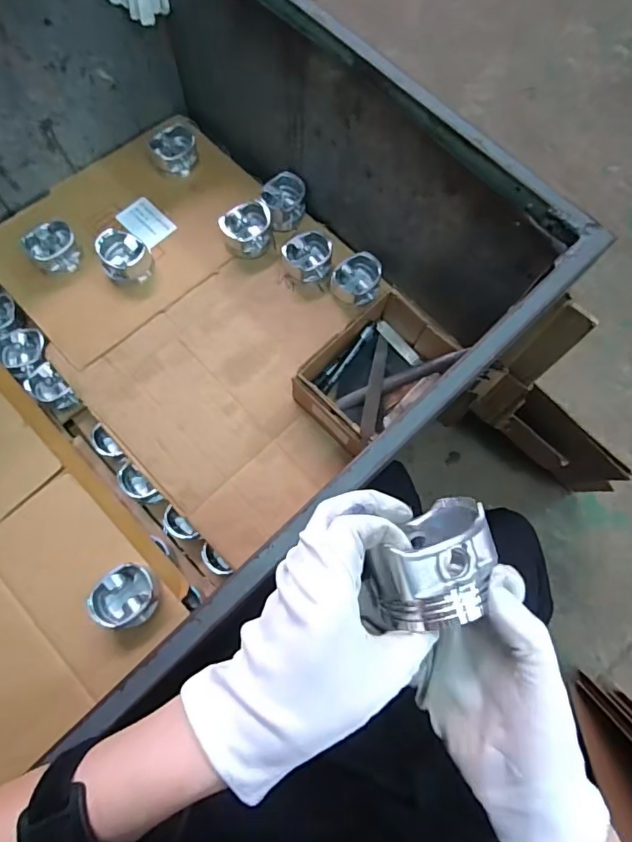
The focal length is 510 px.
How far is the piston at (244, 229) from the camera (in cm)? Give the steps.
Opposite edges: (245, 202), (245, 259)
True size: about 9.2 cm
Size in the image = 259 - 202 = 57 px
Distance from the camera = focal length * true size / size in the image = 510 * 9.2 / 57 = 82.3 cm
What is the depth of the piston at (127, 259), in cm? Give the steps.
Opposite edges: (97, 256), (152, 256)
True size: about 8.6 cm
Size in the image = 152 - 97 = 55 px
Distance from the camera = focal length * true size / size in the image = 510 * 8.6 / 55 = 79.7 cm
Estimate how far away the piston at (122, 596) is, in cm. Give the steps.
Opposite edges: (87, 598), (159, 598)
True size: about 8.9 cm
Size in the image = 159 - 87 = 72 px
Distance from the camera = focal length * true size / size in the image = 510 * 8.9 / 72 = 63.0 cm
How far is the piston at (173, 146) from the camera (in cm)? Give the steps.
Opposite edges: (176, 122), (176, 176)
True size: about 9.1 cm
Size in the image = 176 - 122 = 54 px
Distance from the camera = focal length * true size / size in the image = 510 * 9.1 / 54 = 85.9 cm
